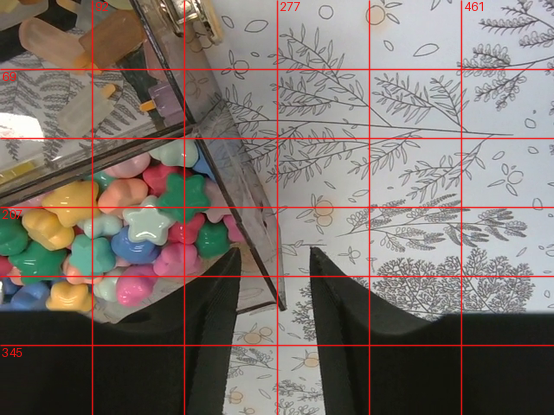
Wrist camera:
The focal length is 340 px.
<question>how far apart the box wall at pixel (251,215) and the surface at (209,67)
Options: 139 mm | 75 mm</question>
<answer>75 mm</answer>
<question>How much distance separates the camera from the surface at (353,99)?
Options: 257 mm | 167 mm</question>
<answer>167 mm</answer>
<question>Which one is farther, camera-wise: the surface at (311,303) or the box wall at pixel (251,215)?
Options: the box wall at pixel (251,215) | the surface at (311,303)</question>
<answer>the surface at (311,303)</answer>
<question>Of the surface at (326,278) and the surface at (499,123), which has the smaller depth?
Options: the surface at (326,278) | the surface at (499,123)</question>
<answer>the surface at (326,278)</answer>
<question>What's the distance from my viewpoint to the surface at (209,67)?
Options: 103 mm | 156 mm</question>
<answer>156 mm</answer>
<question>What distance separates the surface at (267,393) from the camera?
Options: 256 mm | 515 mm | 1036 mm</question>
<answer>256 mm</answer>
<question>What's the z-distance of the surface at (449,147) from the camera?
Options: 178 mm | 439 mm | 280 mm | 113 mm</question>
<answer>178 mm</answer>
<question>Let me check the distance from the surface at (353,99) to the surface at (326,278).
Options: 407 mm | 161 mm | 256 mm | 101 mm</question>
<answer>101 mm</answer>
